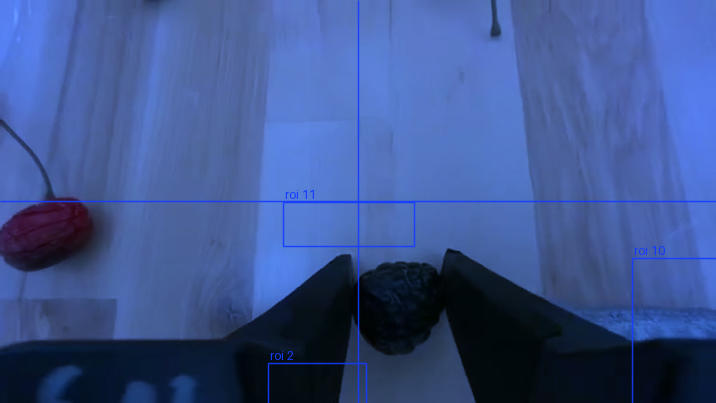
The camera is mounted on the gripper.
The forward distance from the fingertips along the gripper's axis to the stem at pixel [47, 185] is 0.022 m.
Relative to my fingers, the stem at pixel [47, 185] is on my left.
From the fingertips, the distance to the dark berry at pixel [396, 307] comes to 0.019 m.
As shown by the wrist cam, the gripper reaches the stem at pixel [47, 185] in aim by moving up.
